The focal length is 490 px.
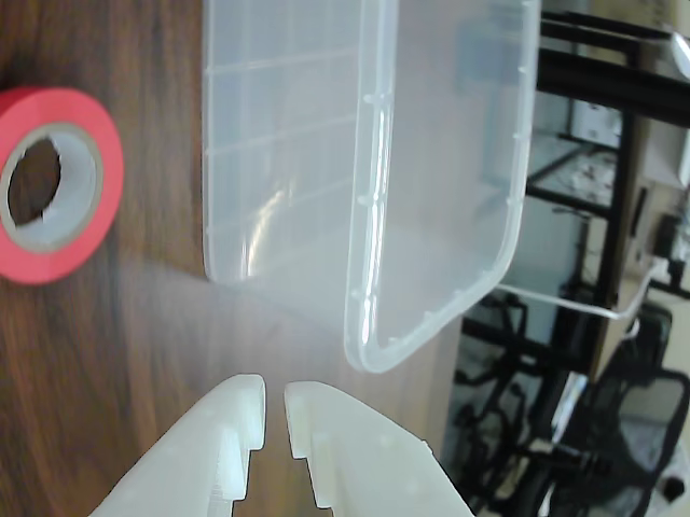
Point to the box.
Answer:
(372, 215)

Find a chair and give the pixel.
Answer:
(603, 409)

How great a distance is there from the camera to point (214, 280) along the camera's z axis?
0.874ft

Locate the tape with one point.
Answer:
[107,179]
